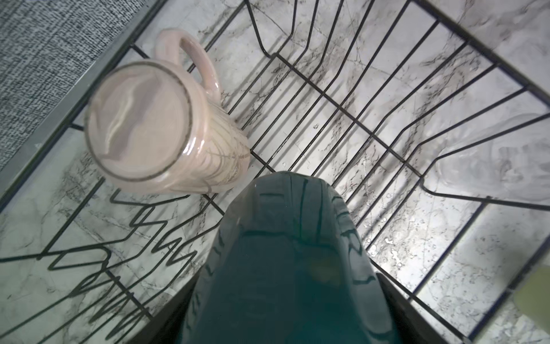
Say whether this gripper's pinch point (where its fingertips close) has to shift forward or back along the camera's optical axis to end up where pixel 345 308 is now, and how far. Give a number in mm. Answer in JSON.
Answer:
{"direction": "back", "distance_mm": 39}

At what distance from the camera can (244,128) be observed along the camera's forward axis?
25.0 centimetres

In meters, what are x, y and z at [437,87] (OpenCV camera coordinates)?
(0.200, -0.106, 0.245)

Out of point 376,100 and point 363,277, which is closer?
point 363,277

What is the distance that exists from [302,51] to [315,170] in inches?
5.72

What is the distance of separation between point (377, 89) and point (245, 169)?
193mm

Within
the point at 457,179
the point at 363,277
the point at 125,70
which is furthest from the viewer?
the point at 457,179

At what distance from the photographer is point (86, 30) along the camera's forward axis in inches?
10.35

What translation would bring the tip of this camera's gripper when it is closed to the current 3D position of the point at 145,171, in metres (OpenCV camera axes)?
(-0.081, -0.052, 0.020)

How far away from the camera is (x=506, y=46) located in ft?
0.816

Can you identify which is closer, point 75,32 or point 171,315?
point 171,315

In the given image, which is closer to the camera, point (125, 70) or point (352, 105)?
point (125, 70)

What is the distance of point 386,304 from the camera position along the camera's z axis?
2.80 inches

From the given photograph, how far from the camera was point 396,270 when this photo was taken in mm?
243

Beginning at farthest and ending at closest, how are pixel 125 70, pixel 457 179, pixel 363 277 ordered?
pixel 457 179 → pixel 125 70 → pixel 363 277

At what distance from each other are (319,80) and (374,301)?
0.785 ft

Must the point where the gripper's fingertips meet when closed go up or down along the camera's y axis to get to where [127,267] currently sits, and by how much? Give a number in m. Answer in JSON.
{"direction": "down", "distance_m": 0.064}

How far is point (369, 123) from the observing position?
0.244m

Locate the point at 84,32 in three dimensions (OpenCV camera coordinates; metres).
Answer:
(-0.269, -0.182, 0.263)

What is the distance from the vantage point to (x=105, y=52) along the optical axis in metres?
0.278

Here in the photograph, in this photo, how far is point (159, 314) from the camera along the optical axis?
71 millimetres

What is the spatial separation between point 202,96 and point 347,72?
0.198 m

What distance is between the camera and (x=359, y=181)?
24.5 cm

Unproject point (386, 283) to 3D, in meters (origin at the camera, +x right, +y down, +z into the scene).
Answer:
(0.044, 0.043, 0.081)

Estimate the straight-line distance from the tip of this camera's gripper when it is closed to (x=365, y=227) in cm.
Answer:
18.4

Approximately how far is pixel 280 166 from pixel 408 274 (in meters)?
0.206

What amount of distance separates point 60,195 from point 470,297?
0.551 m
